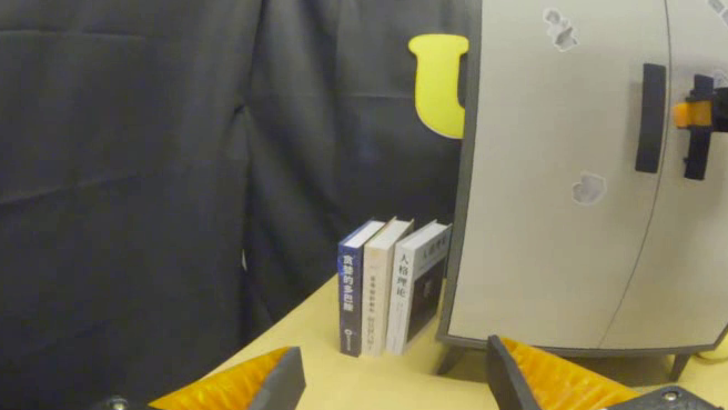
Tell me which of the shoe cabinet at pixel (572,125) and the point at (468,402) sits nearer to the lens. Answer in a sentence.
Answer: The shoe cabinet at pixel (572,125) and the point at (468,402) differ in depth, and the closer of them is the shoe cabinet at pixel (572,125).
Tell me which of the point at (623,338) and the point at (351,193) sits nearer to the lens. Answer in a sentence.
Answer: The point at (623,338) and the point at (351,193) differ in depth, and the closer of them is the point at (623,338).
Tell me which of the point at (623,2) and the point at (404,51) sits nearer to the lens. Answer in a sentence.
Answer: The point at (623,2) and the point at (404,51) differ in depth, and the closer of them is the point at (623,2).
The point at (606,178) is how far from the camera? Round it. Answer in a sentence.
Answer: The camera is separated from the point at (606,178) by 16 in.
